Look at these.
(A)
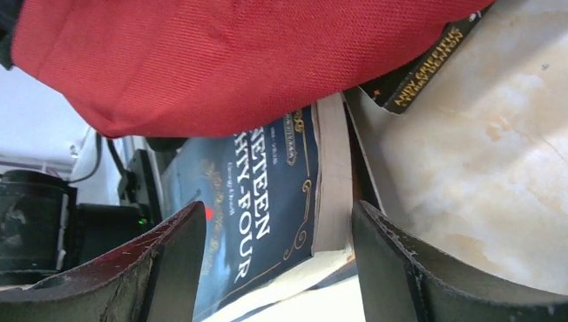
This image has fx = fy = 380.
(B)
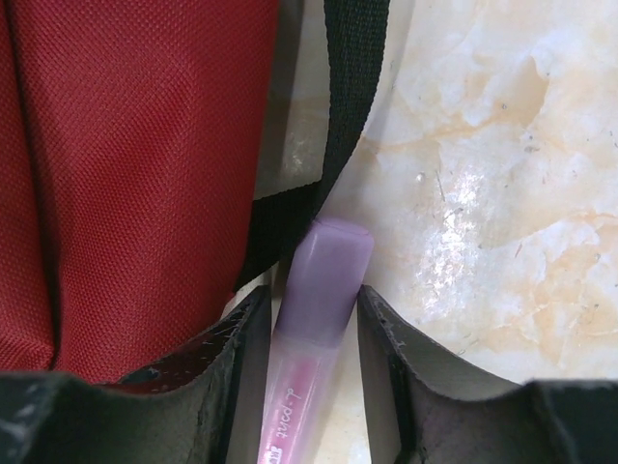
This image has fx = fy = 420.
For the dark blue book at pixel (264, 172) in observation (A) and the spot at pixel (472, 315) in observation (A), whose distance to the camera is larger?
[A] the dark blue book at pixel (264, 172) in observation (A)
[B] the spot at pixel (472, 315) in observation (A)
[A] the dark blue book at pixel (264, 172) in observation (A)
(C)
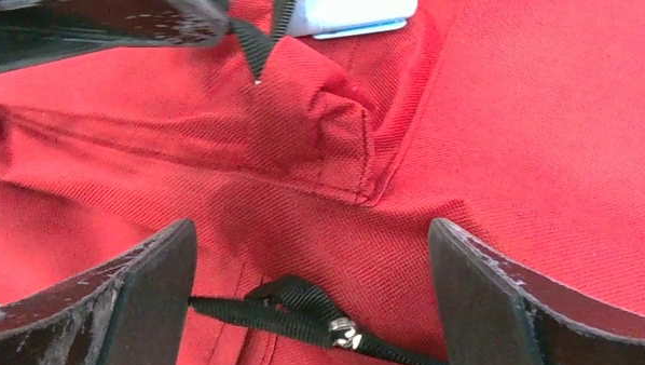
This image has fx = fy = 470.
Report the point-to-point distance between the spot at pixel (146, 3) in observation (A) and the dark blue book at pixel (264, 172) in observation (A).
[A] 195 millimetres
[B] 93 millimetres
[B] 93 millimetres
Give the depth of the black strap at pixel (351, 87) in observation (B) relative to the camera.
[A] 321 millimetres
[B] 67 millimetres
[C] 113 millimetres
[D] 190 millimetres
[C] 113 millimetres
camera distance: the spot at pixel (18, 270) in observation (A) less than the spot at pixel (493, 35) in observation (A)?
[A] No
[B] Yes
[A] No
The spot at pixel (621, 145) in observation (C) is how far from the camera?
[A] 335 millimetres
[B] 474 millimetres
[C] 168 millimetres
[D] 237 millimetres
[C] 168 millimetres
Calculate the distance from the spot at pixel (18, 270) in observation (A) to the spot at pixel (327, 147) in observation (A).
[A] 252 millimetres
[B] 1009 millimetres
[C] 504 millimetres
[A] 252 millimetres
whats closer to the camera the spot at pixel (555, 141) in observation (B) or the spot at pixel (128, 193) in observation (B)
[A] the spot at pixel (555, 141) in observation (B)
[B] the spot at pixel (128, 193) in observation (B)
[B] the spot at pixel (128, 193) in observation (B)
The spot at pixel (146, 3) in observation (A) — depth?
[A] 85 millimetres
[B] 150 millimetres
[B] 150 millimetres
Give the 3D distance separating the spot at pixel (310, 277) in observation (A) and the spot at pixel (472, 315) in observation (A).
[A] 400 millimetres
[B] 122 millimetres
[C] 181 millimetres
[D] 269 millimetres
[B] 122 millimetres
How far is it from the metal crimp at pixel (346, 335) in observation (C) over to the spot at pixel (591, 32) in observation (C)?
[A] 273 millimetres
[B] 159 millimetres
[B] 159 millimetres
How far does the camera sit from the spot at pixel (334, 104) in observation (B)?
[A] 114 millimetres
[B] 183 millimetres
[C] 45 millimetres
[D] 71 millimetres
[A] 114 millimetres
